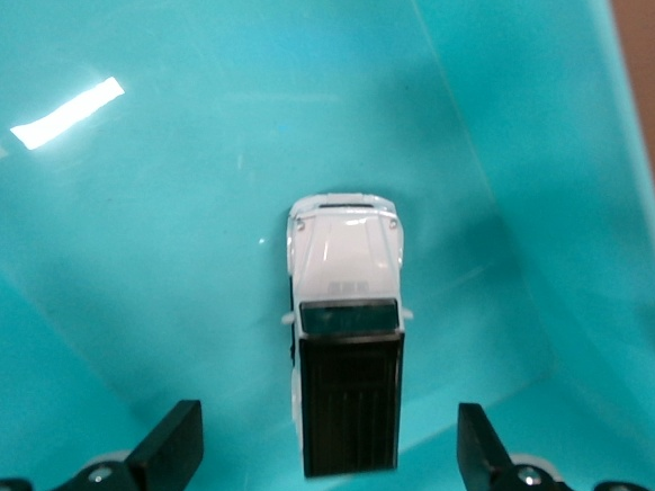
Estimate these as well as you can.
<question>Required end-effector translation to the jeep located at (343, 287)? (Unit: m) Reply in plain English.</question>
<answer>0.003 m to the right, 0.043 m up and 0.025 m forward, gripper frame.</answer>
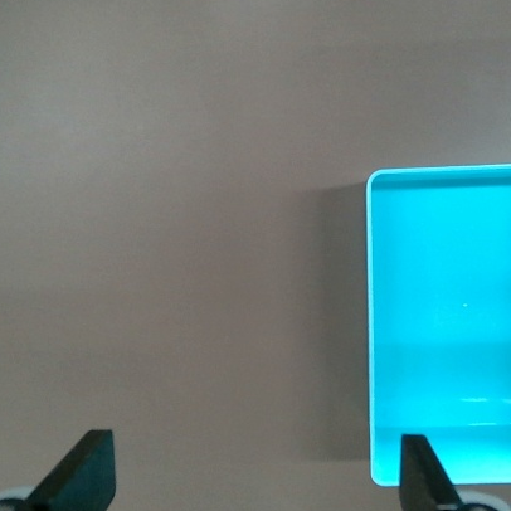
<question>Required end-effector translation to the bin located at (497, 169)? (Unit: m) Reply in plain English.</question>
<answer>0.197 m to the right, 0.113 m up and 0.285 m forward, gripper frame.</answer>
